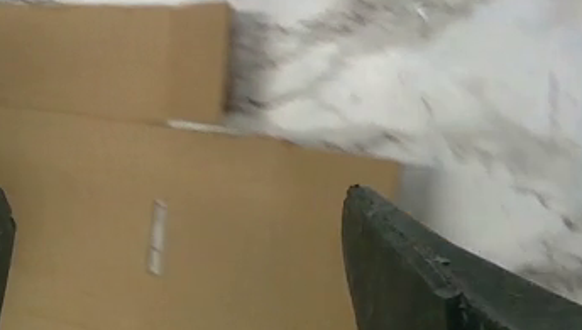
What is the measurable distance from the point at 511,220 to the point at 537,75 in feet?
0.15

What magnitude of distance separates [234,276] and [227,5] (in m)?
0.10

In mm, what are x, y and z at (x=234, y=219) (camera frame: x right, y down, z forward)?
(-22, 20, 283)

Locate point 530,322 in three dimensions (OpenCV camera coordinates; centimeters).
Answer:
(2.5, 1.6, 8.3)

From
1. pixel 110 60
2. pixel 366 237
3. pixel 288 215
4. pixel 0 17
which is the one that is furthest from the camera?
pixel 0 17

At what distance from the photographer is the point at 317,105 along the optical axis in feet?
0.89

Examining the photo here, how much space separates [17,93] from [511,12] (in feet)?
0.71

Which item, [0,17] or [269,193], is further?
[0,17]

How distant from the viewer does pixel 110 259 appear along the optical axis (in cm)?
30.6

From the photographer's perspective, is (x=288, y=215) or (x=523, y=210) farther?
(x=288, y=215)

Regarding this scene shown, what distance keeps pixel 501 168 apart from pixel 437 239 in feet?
0.46

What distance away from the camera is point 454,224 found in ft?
0.83

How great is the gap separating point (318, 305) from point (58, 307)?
4.81 inches

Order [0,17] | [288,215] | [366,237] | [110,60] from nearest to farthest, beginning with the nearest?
[366,237] → [288,215] → [110,60] → [0,17]

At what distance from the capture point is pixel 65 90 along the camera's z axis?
31.7 cm

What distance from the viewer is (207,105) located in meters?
0.29

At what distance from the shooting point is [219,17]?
274 millimetres

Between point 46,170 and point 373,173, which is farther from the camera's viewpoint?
point 46,170

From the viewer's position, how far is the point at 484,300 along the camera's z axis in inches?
3.57

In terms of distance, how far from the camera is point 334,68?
0.27m

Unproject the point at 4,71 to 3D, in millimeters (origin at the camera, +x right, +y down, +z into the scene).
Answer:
(-136, -44, 331)

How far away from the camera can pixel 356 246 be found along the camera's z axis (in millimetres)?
137

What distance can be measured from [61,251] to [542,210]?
0.641ft
